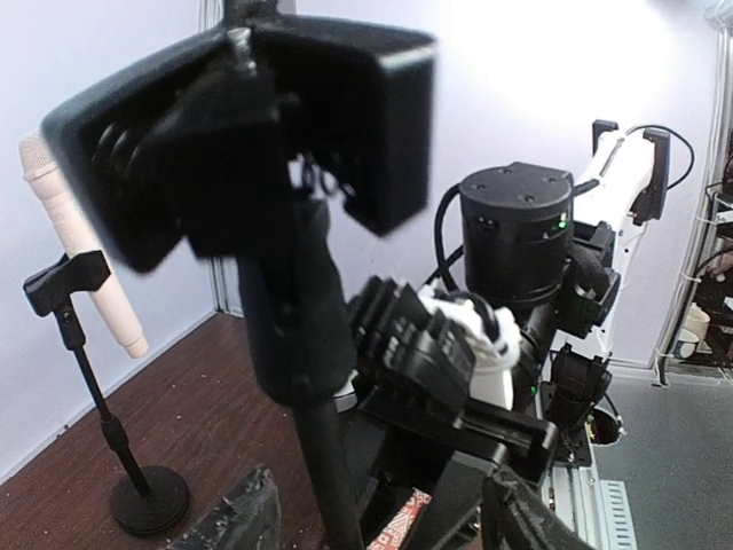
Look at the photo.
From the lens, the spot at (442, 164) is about 67 cm away.
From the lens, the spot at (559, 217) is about 16 cm away.
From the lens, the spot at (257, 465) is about 47 cm away.
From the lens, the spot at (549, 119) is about 58 cm away.
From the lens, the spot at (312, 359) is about 7 cm away.
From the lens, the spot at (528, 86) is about 57 cm away.
